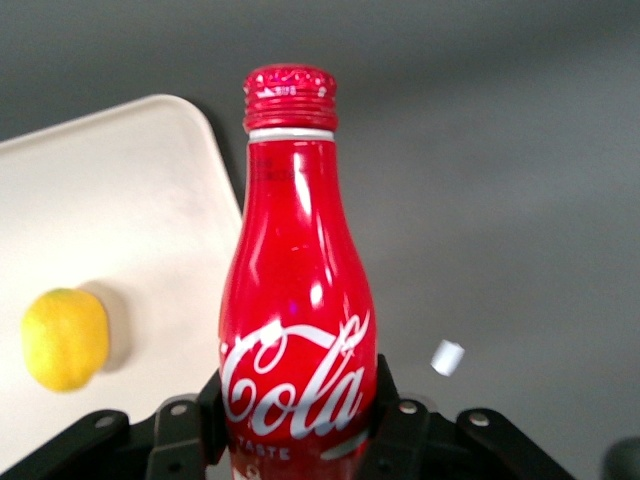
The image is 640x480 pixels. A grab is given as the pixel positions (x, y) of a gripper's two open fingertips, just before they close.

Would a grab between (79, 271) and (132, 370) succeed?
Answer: No

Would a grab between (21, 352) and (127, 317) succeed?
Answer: Yes

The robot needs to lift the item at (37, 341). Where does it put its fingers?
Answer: [[44, 284], [97, 384]]

